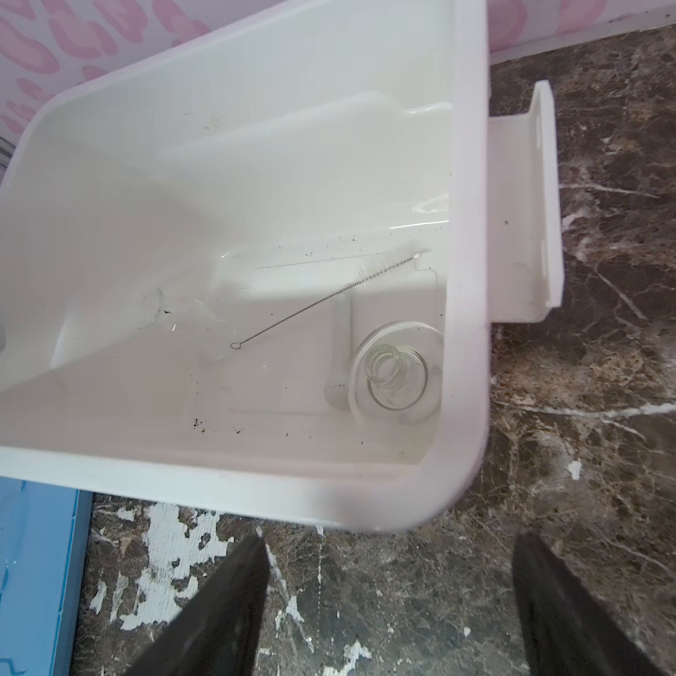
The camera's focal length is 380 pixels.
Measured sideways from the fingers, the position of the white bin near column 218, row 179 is 136 mm left.
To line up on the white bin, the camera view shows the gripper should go up.
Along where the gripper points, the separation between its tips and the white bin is 277 mm.
